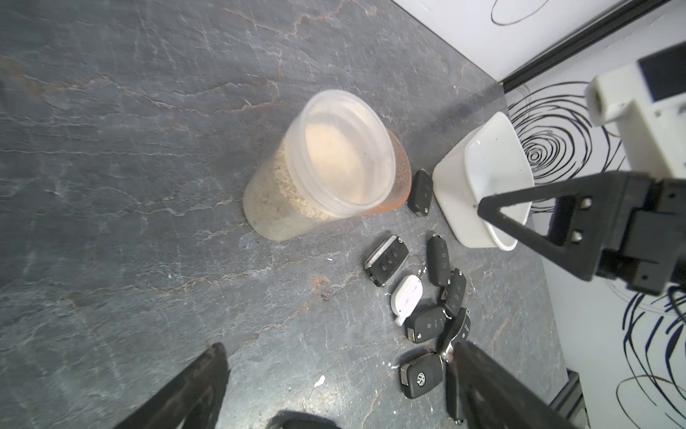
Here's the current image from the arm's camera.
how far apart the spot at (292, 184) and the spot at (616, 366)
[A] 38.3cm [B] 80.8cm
[B] 80.8cm
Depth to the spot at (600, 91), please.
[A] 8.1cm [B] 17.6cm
[B] 17.6cm
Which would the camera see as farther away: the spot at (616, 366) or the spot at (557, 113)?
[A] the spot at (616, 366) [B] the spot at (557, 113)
[B] the spot at (557, 113)
